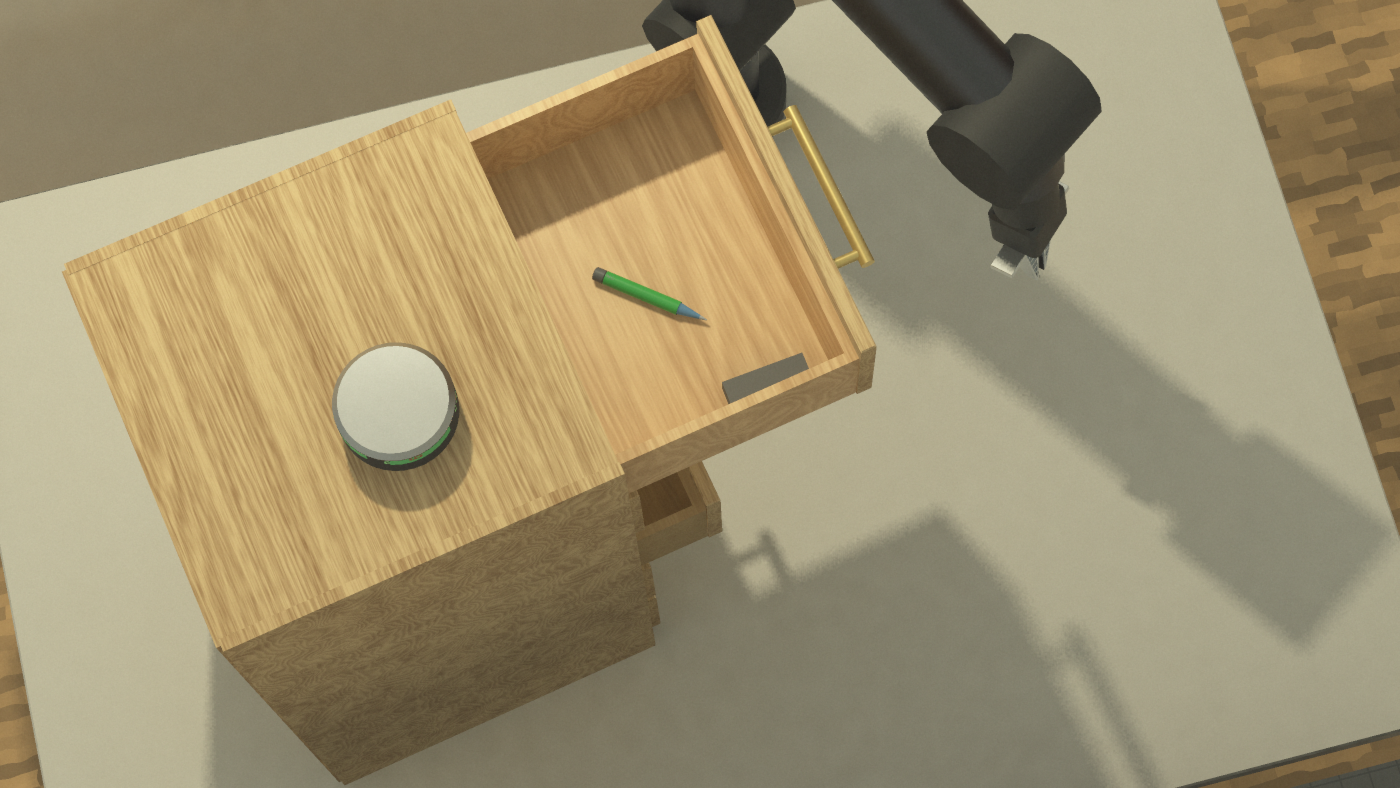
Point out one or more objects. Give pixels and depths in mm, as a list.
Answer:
- pen (643, 293): 2081 mm

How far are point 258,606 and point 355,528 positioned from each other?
8.5 cm

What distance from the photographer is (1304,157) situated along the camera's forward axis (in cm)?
348.5

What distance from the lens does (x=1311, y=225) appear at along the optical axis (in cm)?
345.9

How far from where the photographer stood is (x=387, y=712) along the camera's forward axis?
2.28 m

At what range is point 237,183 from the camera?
8.617 ft

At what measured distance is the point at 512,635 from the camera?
7.295 ft

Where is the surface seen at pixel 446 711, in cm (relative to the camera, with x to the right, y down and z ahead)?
(-21.4, 26.8, 236.8)

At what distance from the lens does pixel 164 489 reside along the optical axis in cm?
194.1

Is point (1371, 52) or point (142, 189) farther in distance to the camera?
point (1371, 52)

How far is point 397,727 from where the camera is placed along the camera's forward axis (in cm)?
234.3

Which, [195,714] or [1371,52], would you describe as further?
[1371,52]

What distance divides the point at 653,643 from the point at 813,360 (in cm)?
48.9

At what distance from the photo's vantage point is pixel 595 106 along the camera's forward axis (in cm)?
208.4

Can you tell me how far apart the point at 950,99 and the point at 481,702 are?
26.46 inches

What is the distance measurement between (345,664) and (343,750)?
0.27m

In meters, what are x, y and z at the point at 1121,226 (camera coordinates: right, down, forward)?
(0.390, -0.155, 2.595)
